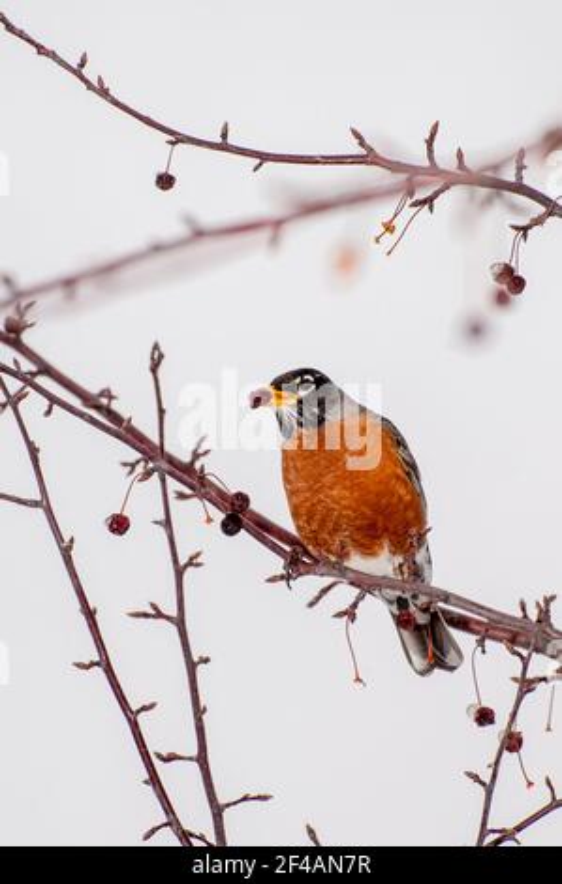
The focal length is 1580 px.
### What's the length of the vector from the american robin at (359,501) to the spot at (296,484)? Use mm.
roughly 52 mm

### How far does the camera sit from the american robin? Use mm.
roughly 996 mm

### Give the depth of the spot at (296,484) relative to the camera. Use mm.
roughly 1028 mm

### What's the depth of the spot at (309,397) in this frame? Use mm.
roughly 1045 mm

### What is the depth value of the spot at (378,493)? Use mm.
roughly 998 mm

